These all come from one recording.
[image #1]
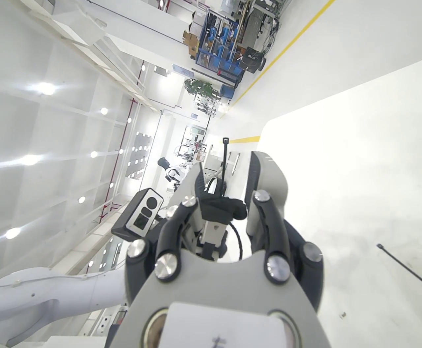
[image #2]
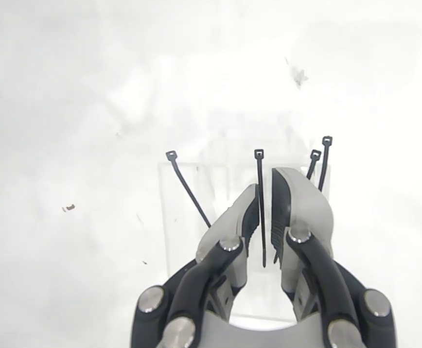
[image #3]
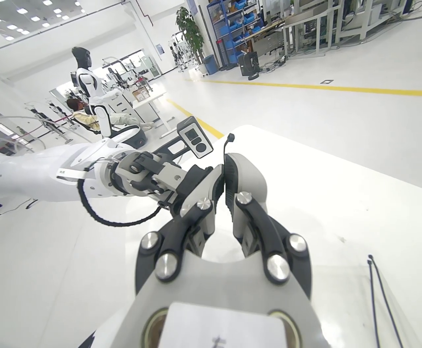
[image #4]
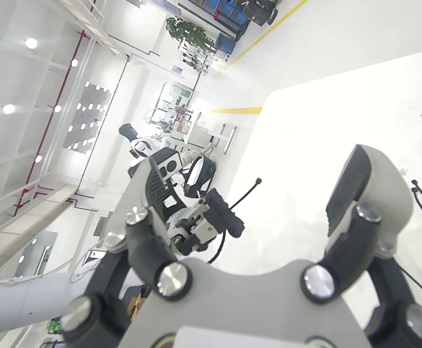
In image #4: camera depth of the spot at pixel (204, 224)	0.28m
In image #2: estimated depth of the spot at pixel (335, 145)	0.13m
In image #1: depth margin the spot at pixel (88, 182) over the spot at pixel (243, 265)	5.03m
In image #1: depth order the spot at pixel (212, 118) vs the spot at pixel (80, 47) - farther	the spot at pixel (212, 118)
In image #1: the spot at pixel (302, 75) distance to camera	1.69m
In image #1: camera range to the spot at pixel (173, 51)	4.30m
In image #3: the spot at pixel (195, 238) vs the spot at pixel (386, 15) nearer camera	the spot at pixel (195, 238)
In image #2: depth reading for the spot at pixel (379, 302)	0.06m
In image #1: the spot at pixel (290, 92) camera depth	1.81m
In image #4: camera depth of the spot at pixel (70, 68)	5.78m
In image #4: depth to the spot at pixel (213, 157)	3.55m
